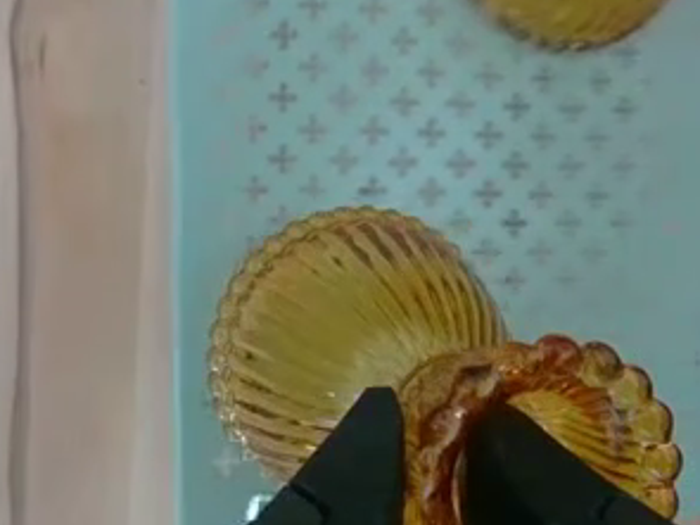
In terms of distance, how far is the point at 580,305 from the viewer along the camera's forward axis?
222 mm

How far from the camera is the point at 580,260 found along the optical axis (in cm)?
22.1

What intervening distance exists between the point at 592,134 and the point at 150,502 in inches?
9.76

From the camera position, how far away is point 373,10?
21.0 centimetres

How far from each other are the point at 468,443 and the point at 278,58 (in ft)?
0.467

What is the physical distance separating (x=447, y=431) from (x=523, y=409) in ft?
0.036

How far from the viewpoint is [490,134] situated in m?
0.216

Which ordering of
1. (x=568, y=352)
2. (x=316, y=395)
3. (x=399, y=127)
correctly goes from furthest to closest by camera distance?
1. (x=399, y=127)
2. (x=316, y=395)
3. (x=568, y=352)

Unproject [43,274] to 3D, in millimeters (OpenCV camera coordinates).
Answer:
(-132, 5, 333)

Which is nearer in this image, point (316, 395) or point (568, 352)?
point (568, 352)

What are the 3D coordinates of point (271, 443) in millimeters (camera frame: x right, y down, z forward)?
(-15, 35, 149)

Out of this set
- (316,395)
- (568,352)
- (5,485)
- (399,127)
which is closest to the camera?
(568,352)

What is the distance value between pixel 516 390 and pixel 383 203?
122 millimetres

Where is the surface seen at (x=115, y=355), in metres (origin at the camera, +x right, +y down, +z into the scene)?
(-0.103, 0.041, 0.338)

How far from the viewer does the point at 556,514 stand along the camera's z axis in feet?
0.224

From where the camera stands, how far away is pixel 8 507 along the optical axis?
336 millimetres

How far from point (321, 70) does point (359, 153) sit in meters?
0.024

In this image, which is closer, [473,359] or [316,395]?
[473,359]

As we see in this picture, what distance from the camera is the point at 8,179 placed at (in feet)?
1.079

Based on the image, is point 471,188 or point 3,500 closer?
point 471,188

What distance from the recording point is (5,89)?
0.327m

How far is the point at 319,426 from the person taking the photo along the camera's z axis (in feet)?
0.463

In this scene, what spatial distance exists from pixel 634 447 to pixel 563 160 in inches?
5.23
